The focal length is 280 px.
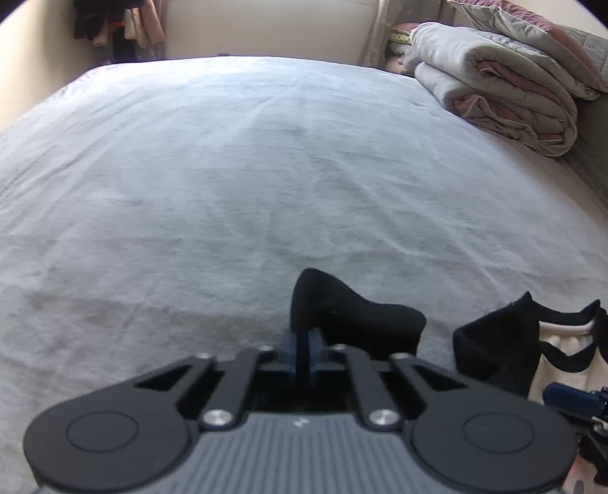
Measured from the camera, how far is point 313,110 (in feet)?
1.42

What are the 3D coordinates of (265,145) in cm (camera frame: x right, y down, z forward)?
(-4.2, -14.9, 32.2)

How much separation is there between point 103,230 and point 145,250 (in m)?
0.06

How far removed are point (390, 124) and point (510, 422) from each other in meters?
0.49

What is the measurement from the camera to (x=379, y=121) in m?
0.44

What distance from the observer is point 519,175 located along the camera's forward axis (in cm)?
40.0

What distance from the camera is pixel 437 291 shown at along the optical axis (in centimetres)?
19.9

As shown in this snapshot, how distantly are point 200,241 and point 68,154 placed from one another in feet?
1.08

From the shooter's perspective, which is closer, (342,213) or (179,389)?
(179,389)

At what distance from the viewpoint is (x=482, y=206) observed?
29.5cm

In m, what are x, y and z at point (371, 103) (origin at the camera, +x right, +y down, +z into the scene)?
(0.151, -0.348, 0.515)

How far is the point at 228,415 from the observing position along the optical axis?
0.06 meters

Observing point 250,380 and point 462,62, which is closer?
point 250,380

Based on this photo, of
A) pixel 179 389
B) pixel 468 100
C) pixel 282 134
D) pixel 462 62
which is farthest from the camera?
pixel 468 100

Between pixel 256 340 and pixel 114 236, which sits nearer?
pixel 256 340

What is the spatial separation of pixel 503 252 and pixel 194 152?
0.36 meters

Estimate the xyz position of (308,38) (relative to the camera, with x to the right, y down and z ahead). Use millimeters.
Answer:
(62, -1623, 1520)

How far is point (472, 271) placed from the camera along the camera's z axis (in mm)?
218

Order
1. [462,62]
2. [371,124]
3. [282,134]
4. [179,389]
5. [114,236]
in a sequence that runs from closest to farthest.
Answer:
[179,389] < [114,236] < [282,134] < [371,124] < [462,62]

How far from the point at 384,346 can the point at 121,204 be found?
254 millimetres

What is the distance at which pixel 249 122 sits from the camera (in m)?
0.37

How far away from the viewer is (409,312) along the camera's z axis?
0.542 feet

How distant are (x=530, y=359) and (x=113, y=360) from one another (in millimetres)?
281
